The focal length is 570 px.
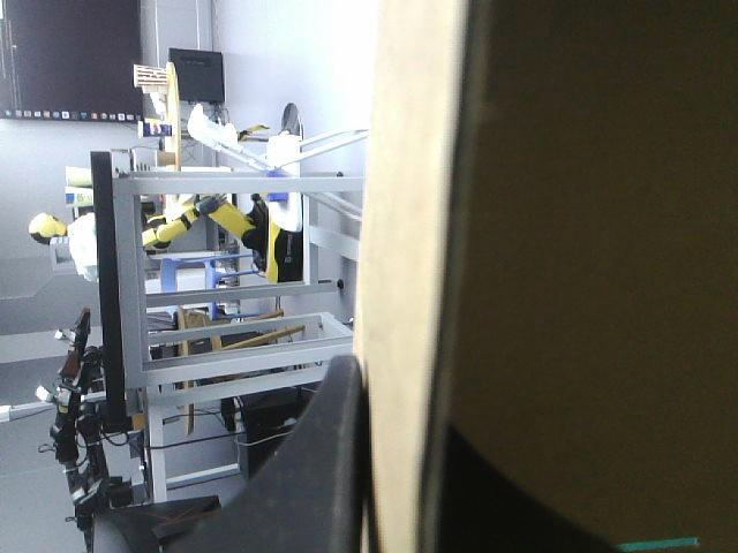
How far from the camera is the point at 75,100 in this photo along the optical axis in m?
5.46

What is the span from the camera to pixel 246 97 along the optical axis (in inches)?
185.91

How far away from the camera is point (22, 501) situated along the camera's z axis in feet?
10.14

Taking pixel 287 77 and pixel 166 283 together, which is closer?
pixel 287 77

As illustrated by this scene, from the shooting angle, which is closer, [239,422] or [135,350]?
[135,350]

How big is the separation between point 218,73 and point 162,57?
0.59 m

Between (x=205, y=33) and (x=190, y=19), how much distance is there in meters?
0.20

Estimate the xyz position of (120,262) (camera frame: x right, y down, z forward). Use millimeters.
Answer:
(-680, 39, 1595)

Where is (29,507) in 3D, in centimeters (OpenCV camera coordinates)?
(-178.7, 138.4, 306.4)

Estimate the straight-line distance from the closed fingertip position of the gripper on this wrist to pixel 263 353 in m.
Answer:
1.76

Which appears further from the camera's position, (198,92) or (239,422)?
(198,92)

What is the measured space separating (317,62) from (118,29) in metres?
3.33

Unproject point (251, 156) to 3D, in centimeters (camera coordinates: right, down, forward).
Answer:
(-46.2, -37.7, 232.8)

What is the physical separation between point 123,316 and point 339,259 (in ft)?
4.93

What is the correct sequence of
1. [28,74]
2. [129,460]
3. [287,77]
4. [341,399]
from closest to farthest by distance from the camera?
[341,399]
[129,460]
[287,77]
[28,74]

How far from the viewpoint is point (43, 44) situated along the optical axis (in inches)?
209.56

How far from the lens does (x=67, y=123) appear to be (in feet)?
17.83

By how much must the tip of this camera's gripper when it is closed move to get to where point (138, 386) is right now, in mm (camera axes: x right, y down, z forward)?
(-647, 364, 1519)

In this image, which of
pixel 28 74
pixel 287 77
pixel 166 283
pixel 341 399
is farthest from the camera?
pixel 28 74

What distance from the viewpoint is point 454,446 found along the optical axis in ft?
0.27

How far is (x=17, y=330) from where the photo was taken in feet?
16.61

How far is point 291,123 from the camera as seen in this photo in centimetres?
366.9

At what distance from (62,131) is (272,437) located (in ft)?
14.65

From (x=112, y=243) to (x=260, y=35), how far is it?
3.10m

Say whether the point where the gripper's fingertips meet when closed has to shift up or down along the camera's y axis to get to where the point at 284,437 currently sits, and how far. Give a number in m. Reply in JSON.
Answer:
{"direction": "down", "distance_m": 0.701}

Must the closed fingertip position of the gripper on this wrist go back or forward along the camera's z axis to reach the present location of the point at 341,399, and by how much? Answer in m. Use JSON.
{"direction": "back", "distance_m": 0.024}

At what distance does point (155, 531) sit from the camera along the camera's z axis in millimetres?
1703
